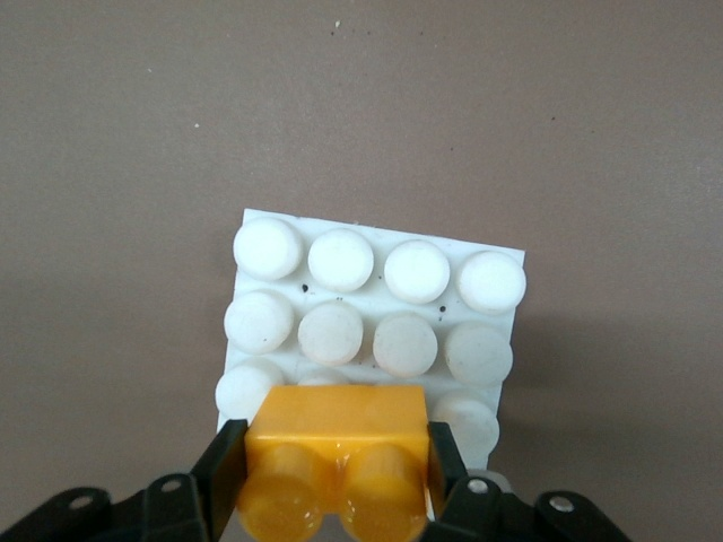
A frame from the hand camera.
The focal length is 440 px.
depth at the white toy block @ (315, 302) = 20 centimetres.
